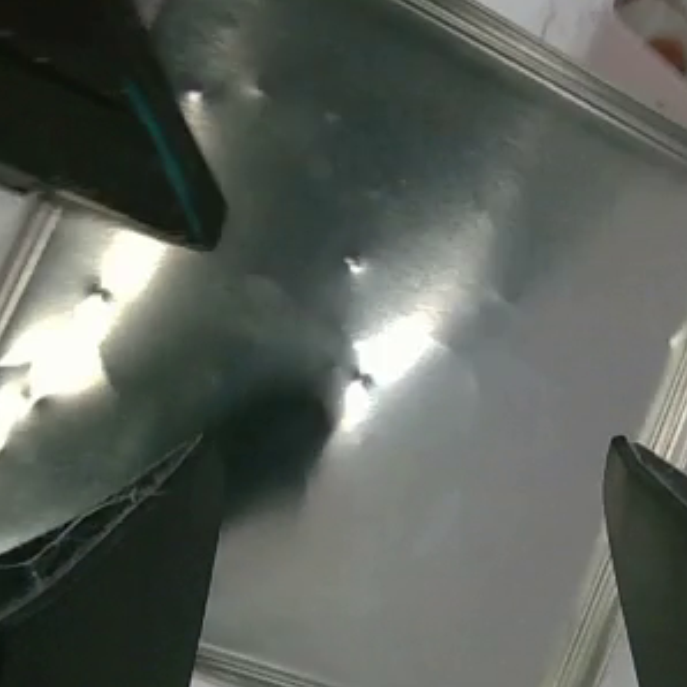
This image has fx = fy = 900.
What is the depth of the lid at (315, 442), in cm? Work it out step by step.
Actual size ≈ 19.1 cm
Edges: (204, 674), (515, 28)
Size in the image = √((515 - 204)² + (674 - 28)²) = 717 px
Distance = focal length · actual size / size in the image = 900 · 19.1 / 717 = 24.0 cm
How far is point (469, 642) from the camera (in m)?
0.249
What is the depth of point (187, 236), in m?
0.217
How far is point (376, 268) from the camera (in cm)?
24.5
